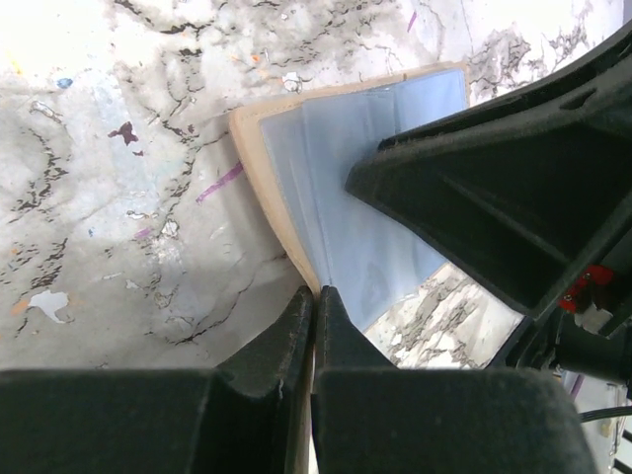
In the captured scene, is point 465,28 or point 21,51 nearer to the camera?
point 21,51

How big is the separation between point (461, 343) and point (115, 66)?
24.3cm

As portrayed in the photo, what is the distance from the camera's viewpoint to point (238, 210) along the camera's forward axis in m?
0.143

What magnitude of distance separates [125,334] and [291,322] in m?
0.049

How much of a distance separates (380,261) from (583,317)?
0.266 ft

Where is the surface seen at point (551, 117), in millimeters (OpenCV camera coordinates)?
(62, -32, 109)

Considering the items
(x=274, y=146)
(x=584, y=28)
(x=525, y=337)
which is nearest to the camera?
(x=274, y=146)

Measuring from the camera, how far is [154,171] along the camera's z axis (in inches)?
4.80

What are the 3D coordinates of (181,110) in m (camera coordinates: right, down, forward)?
(-0.039, -0.037, 0.126)

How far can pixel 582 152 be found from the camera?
11.1 centimetres

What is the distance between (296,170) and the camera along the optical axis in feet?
0.496

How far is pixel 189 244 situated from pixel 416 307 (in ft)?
0.449

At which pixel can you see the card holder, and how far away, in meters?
[343,222], 0.167 meters

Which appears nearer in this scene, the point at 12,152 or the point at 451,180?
the point at 12,152

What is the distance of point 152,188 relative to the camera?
12.2cm

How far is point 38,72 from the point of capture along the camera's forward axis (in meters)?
0.101

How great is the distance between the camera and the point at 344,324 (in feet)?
0.346

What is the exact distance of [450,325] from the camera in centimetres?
25.7
